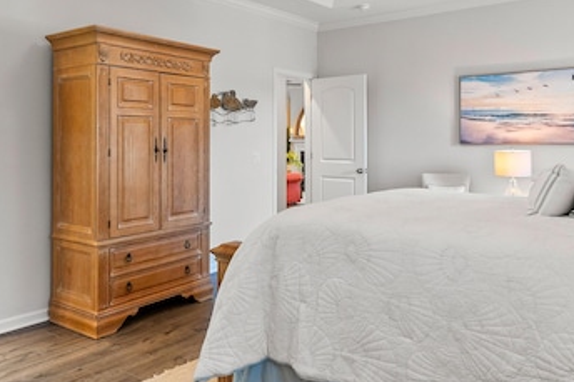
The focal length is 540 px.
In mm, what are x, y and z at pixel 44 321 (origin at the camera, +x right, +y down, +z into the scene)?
(-1666, 884, 3765)

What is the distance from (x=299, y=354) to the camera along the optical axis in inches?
80.3

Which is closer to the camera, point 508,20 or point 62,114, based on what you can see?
point 62,114

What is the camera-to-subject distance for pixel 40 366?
3.05 m

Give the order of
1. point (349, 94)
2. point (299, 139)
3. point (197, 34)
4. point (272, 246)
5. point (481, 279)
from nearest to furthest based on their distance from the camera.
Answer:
point (481, 279) < point (272, 246) < point (197, 34) < point (349, 94) < point (299, 139)

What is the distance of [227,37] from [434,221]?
3.54 m

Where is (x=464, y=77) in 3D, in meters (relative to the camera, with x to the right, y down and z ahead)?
(1.76, -1.13, 5.24)

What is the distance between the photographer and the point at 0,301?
3.55 metres

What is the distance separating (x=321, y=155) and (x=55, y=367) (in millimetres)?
3777

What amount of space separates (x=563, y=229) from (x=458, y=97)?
12.2ft

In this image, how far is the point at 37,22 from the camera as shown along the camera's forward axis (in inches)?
142

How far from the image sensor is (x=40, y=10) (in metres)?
3.61

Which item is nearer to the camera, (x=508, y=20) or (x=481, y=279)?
(x=481, y=279)

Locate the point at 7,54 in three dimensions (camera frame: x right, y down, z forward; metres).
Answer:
(-1.83, -0.90, 3.46)

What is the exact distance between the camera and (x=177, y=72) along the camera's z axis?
389cm

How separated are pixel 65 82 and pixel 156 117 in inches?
24.9

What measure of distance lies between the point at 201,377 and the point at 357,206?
3.20ft

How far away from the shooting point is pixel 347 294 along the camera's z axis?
1.96 metres

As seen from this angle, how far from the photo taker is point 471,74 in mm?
5223

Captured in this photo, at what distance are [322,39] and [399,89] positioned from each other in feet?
3.85

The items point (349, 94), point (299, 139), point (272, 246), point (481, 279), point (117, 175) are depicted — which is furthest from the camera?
point (299, 139)

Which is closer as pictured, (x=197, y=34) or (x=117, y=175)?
(x=117, y=175)

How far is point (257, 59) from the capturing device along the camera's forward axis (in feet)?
17.7
